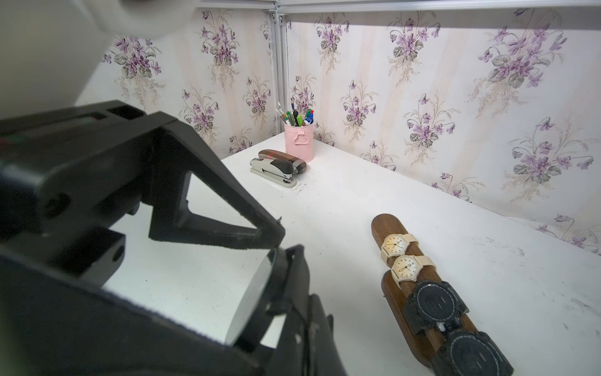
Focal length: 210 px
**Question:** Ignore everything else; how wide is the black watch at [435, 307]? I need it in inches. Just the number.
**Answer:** 2.6

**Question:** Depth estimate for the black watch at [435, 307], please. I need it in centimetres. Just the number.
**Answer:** 24.7

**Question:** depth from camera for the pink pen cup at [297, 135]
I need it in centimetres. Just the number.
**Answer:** 60.8

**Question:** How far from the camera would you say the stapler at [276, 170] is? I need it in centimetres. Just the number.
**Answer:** 57.3

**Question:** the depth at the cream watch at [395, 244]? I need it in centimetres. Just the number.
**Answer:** 32.2

